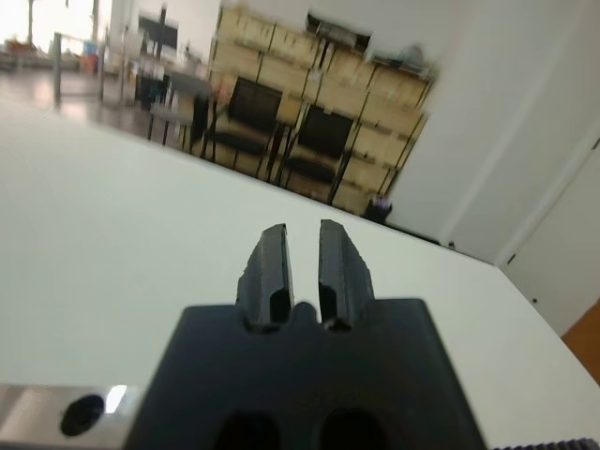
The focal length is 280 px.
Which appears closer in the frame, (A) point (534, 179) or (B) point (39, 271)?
(B) point (39, 271)

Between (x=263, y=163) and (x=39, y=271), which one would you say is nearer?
(x=39, y=271)

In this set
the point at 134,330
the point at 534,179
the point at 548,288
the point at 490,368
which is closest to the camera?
the point at 134,330

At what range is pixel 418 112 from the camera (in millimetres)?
2691

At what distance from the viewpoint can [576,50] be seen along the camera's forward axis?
2.247 m

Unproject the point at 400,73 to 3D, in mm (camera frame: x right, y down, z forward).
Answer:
(886, -1628, 2709)

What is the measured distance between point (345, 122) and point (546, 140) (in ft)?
5.952

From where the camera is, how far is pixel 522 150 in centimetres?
254.2

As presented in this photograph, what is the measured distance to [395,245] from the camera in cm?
60.2

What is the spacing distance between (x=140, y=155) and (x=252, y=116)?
90.01 inches

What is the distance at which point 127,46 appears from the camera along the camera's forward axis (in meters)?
3.302

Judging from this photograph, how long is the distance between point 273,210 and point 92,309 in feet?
1.153

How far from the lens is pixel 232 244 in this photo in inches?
15.27

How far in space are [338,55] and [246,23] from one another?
1.023 metres

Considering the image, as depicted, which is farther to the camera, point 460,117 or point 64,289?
point 460,117

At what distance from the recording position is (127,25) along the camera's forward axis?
344.8 centimetres

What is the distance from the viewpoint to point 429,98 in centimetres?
264.8

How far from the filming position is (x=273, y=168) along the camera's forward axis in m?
2.779

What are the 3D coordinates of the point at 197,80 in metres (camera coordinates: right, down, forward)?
(-0.986, -1.402, 2.426)

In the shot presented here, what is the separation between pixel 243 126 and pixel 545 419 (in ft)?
9.330

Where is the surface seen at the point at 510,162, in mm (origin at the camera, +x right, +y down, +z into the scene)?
(1878, -728, 2593)

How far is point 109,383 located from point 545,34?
3542mm

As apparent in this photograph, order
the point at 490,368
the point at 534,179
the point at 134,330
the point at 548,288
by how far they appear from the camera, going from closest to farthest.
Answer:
the point at 134,330, the point at 490,368, the point at 548,288, the point at 534,179
